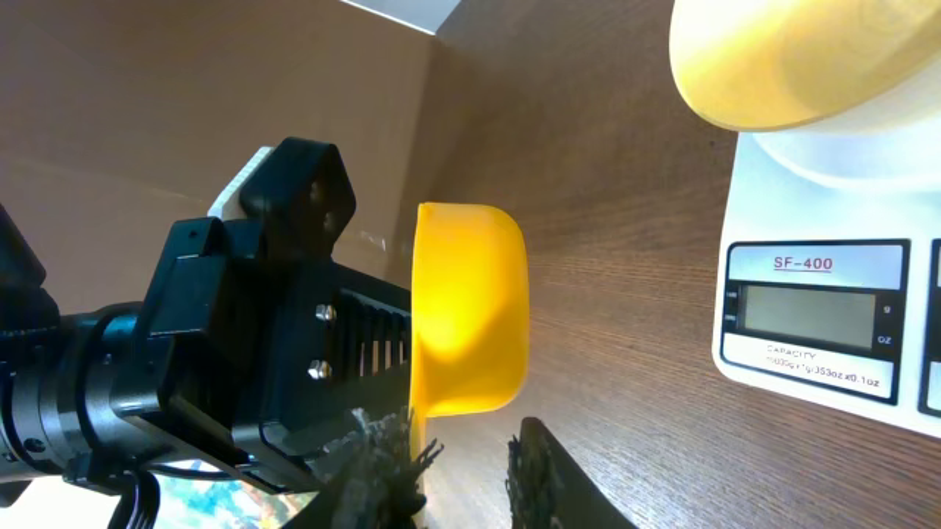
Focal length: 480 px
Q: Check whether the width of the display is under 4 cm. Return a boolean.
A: true
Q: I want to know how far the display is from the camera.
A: about 18.2 cm
